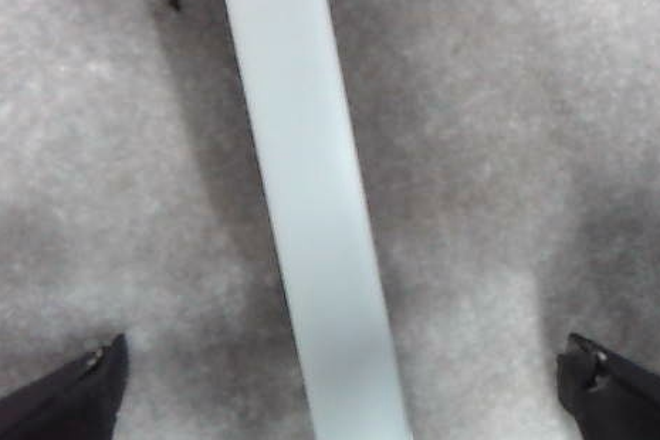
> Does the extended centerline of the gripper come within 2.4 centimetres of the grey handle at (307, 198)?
no
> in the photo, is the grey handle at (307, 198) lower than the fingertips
no
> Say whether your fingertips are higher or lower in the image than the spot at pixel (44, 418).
higher
